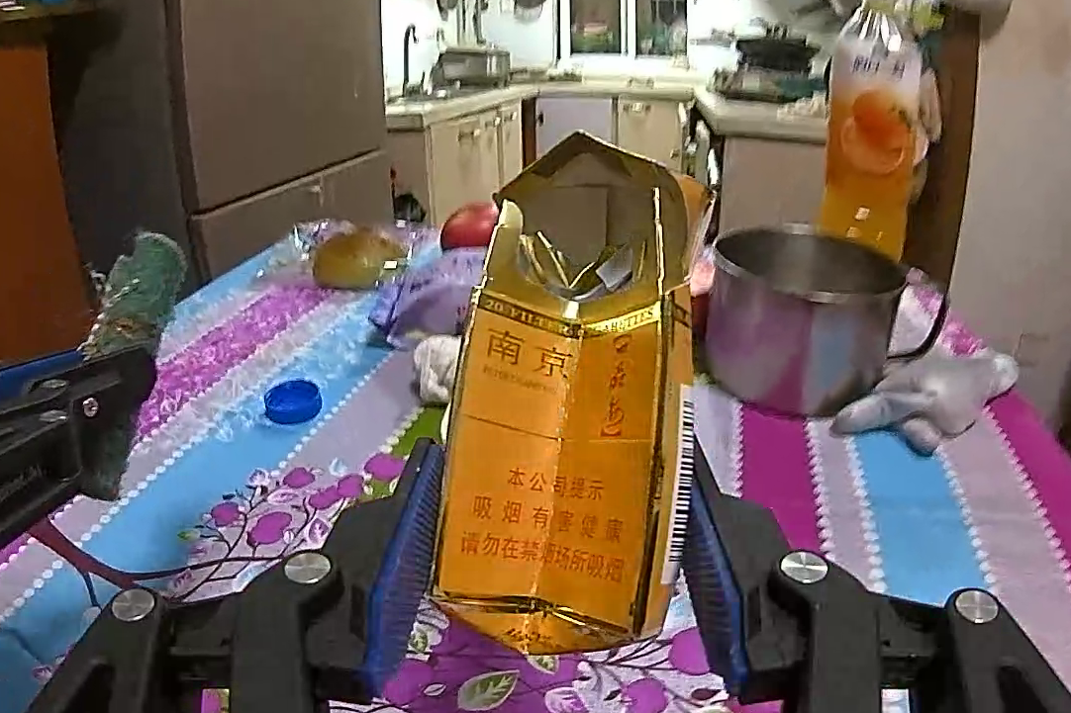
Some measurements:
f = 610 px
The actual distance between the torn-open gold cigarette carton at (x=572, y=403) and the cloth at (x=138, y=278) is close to 6.2 inches.
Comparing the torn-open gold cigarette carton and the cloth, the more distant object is the cloth.
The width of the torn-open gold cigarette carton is 1.7 inches.
